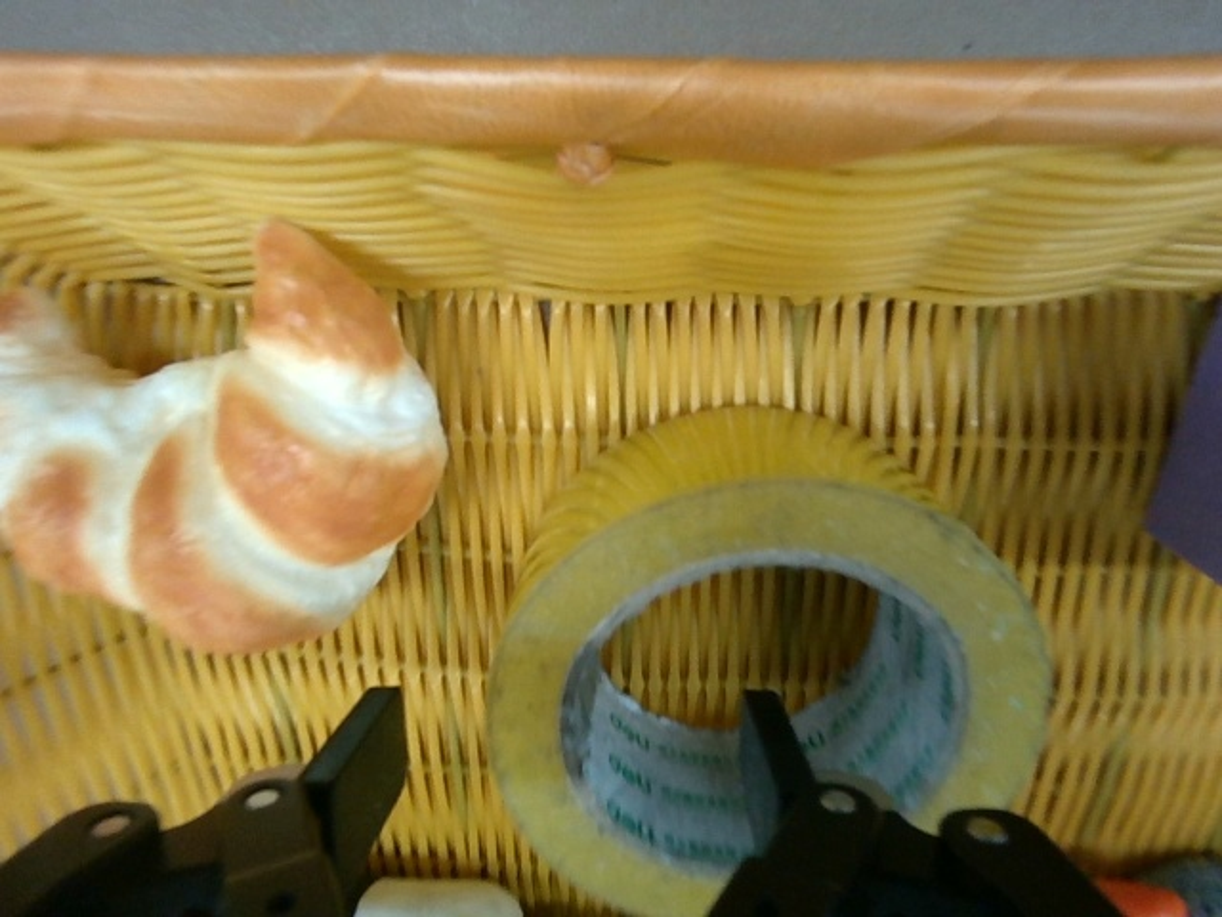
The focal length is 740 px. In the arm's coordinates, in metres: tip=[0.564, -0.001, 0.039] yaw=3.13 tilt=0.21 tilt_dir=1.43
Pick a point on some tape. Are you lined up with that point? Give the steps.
Tape: at (625, 797)
Going straight down, the gripper lands at: (570, 746)
Gap right in the image ≈ 0.011 m
Gap up in the image ≈ -0.018 m
Image right, in the arm's axes = (cos(yaw), sin(yaw)) = (cos(3.13), sin(3.13)) = (-1.000, 0.012)
Image up, in the arm's axes = (-sin(yaw), cos(yaw)) = (-0.012, -1.000)
Move = gap right × image right + gap up × image up = 0.011 × (-1.000, 0.012) + (-0.018) × (-0.012, -1.000) = (-0.011, 0.018) m
Target = tip + move = (0.564, -0.001) + (-0.011, 0.018) = (0.553, 0.017) m
Length of the move = √((-0.011)² + 0.018²) = 0.021 m
Lined up (within 0.02 m)? 0.021 ≥ 0.02, so no
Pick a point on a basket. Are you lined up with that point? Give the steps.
Basket: at (948, 258)
Going straight down, the gripper lands at: (570, 746)
Gap right in the image ≈ 0.077 m
Gap up in the image ≈ 0.103 m
Image right, in the arm's axes = (cos(yaw), sin(yaw)) = (cos(3.13), sin(3.13)) = (-1.000, 0.012)
Image up, in the arm's axes = (-sin(yaw), cos(yaw)) = (-0.012, -1.000)
Move = gap right × image right + gap up × image up = 0.077 × (-1.000, 0.012) + 0.103 × (-0.012, -1.000) = (-0.078, -0.102) m
Target = tip + move = (0.564, -0.001) + (-0.078, -0.102) = (0.486, -0.103) m
Length of the move = √((-0.078)² + (-0.102)²) = 0.128 m
Lined up (within 0.02 m)? 0.128 ≥ 0.02, so no
